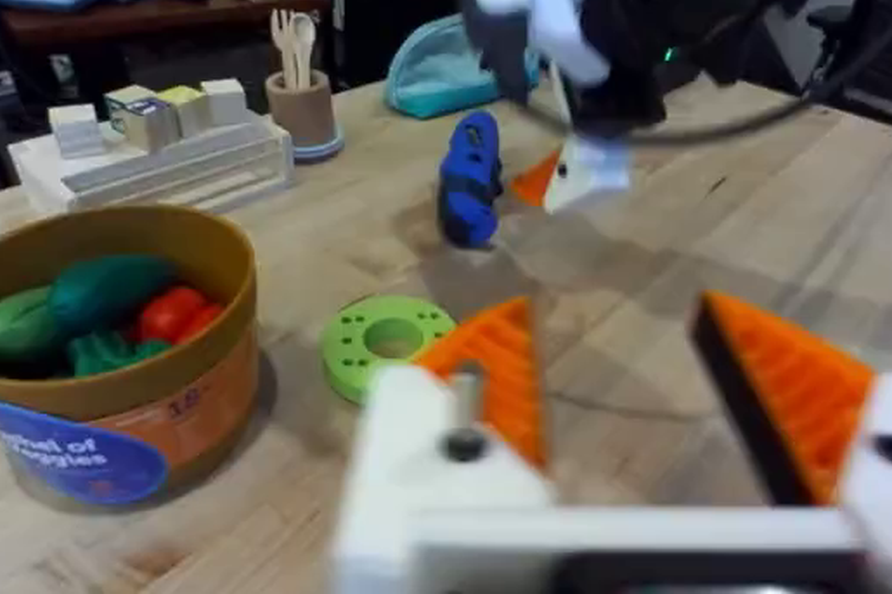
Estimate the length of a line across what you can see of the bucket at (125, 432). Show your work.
Real span ≈ 15.2 cm
Edge pixels: (88, 212), (94, 503)
Span in the image = √((94 - 88)² + (503 - 212)²) = 291 px
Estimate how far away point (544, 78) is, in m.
0.849
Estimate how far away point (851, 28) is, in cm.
154.2
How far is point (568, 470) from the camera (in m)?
0.348
